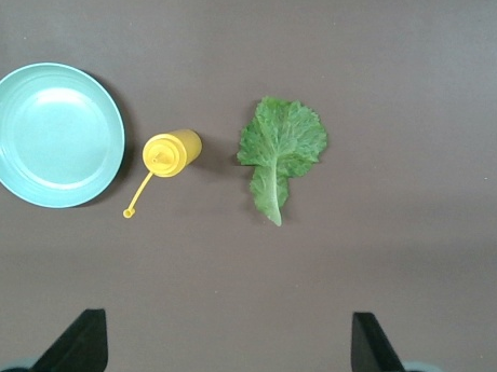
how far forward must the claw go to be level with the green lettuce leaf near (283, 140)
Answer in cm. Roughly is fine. 42 cm
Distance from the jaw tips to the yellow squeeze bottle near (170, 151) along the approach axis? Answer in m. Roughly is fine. 0.29 m
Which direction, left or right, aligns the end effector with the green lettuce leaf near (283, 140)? right
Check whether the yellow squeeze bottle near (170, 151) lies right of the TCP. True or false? false
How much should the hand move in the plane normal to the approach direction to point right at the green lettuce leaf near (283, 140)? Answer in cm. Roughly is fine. 5 cm to the right; 5 cm up
